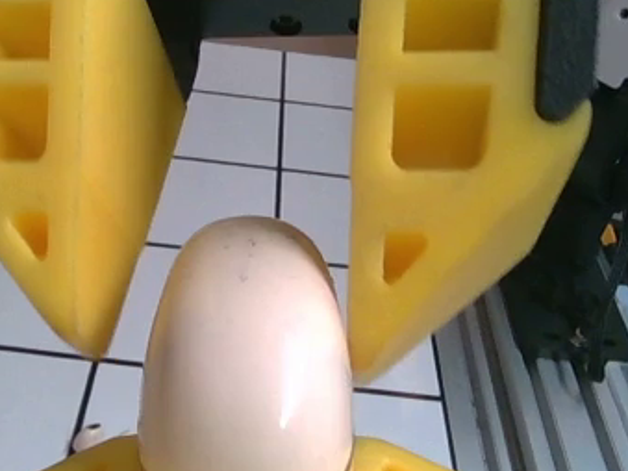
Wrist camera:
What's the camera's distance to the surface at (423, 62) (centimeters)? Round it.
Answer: 8 centimeters
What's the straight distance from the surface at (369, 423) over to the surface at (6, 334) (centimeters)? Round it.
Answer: 21 centimeters
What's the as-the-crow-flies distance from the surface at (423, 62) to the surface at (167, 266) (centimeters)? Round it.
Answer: 40 centimeters
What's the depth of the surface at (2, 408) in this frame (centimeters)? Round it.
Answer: 37 centimeters
